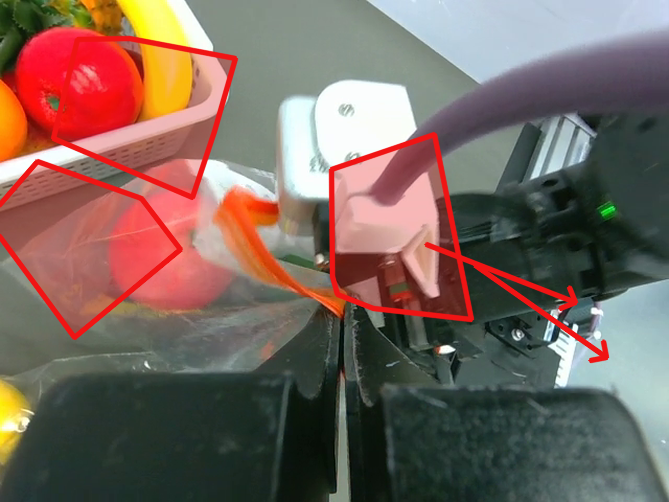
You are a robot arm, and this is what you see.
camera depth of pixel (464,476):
29mm
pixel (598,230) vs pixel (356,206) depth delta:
45mm
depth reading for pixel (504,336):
451mm
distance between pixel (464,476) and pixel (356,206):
80mm
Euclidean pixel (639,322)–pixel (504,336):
236mm
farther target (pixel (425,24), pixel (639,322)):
Pixel (425,24)
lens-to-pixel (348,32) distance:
562mm
